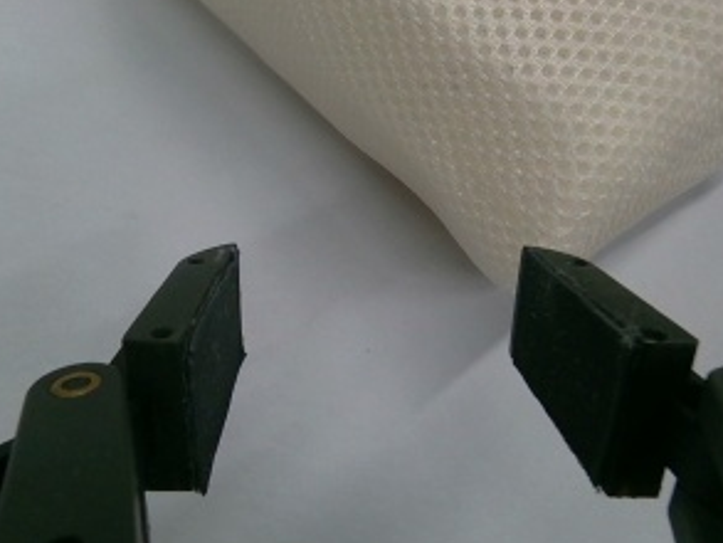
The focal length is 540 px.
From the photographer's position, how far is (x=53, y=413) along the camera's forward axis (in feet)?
0.203

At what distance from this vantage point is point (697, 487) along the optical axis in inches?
2.79

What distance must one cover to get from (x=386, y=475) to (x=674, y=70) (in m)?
0.137

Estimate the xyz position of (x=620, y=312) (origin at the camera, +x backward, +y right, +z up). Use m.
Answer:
(-0.082, 0.038, -0.006)

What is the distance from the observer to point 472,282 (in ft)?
0.608

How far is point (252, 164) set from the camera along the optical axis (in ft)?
0.571

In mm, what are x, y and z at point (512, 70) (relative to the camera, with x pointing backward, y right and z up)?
(-142, 39, 52)

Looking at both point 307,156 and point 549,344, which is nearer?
point 549,344

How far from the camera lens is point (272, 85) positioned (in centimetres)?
18.9

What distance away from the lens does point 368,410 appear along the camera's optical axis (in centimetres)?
15.7

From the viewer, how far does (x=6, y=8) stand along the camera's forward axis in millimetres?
166

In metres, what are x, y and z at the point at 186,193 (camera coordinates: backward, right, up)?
(-0.163, -0.055, 0.024)

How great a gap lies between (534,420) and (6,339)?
156 millimetres

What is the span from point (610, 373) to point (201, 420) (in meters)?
0.060

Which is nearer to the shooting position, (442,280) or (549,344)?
(549,344)

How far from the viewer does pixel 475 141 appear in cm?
15.0

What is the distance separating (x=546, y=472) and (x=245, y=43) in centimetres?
17.7

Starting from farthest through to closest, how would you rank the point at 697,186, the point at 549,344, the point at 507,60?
the point at 697,186, the point at 507,60, the point at 549,344

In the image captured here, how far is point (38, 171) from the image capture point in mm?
150

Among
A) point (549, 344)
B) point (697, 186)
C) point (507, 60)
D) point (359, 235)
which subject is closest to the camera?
point (549, 344)

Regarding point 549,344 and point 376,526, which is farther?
point 376,526

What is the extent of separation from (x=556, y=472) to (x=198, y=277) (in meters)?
0.134

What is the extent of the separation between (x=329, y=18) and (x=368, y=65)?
1.7 centimetres
